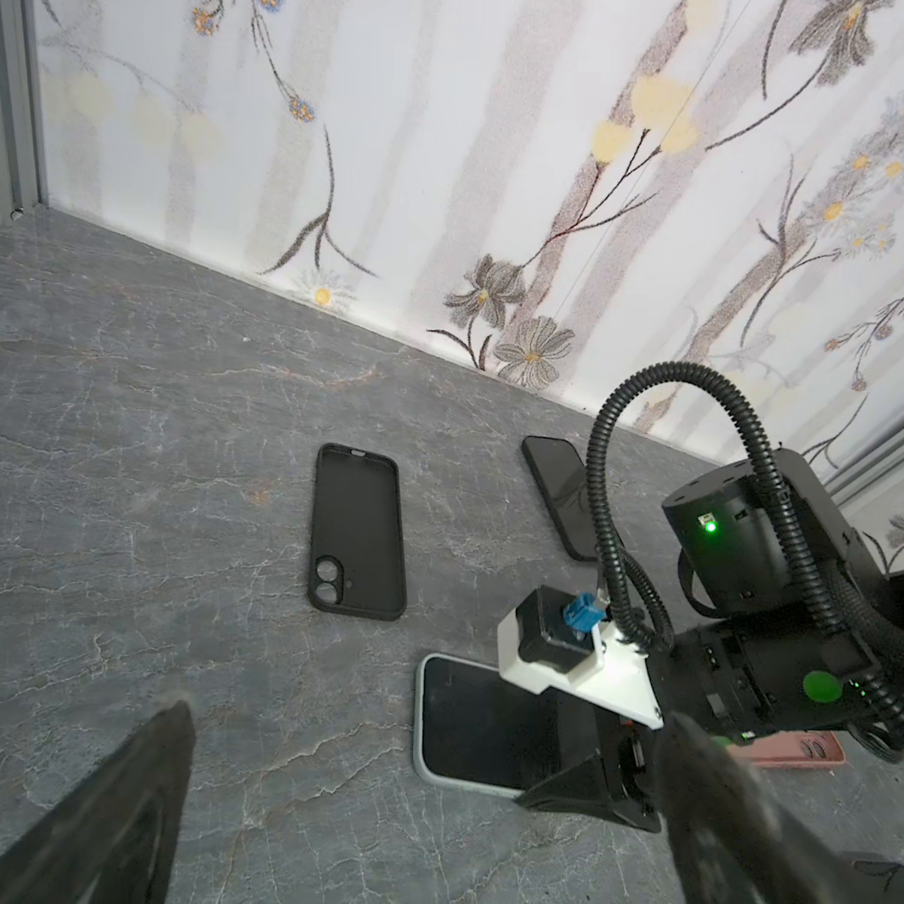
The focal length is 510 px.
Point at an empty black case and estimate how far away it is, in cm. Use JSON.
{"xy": [358, 532], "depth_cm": 40.7}
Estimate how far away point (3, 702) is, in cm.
25.5
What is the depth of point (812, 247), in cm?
61.2
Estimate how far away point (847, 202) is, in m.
0.579
